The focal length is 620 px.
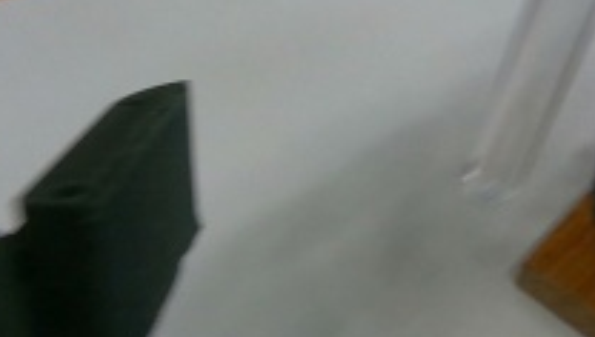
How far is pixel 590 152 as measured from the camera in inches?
12.17

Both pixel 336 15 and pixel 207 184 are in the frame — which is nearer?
pixel 207 184

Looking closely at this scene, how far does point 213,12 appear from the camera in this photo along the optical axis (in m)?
0.38

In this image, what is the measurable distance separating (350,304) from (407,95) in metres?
0.14

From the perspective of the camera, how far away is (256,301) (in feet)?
0.78

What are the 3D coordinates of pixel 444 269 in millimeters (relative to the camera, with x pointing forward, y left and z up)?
(253, -60, -41)

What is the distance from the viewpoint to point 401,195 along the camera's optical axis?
280 mm

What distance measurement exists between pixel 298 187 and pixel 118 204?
0.21 meters

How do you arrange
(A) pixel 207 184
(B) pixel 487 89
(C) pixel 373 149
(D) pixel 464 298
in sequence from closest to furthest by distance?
1. (D) pixel 464 298
2. (A) pixel 207 184
3. (C) pixel 373 149
4. (B) pixel 487 89

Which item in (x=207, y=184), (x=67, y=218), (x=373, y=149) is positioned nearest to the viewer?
(x=67, y=218)

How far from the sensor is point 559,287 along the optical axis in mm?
234

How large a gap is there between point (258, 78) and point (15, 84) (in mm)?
122

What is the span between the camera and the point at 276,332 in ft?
0.76

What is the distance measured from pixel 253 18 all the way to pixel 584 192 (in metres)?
0.21

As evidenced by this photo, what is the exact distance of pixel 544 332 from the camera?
0.24 m

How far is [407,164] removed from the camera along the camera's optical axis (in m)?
0.29

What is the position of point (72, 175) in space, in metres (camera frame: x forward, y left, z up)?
(0.074, 0.026, -0.001)

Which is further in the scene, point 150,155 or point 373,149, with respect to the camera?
point 373,149

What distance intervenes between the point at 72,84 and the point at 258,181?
0.379 ft

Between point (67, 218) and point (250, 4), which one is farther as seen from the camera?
point (250, 4)

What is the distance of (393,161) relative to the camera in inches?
11.65

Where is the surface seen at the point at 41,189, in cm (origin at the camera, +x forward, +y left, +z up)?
(7.2, 2.8, -0.2)

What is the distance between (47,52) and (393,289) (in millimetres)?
223
